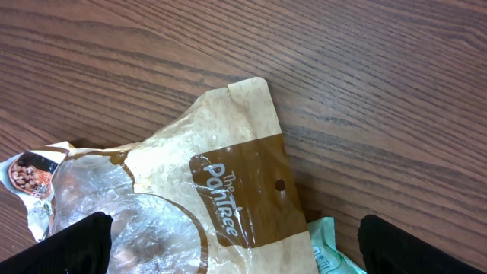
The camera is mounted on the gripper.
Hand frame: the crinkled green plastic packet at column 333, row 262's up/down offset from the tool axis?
Down by 8.5 centimeters
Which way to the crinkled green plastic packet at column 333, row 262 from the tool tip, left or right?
Right
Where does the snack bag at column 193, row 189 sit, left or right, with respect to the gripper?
Left
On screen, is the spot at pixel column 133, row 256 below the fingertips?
Yes
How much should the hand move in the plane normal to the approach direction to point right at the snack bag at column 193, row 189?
Left by 3.2 centimeters / down by 2.8 centimeters
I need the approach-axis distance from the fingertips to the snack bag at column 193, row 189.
~6.1 centimeters
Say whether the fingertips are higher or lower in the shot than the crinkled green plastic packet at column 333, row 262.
Higher
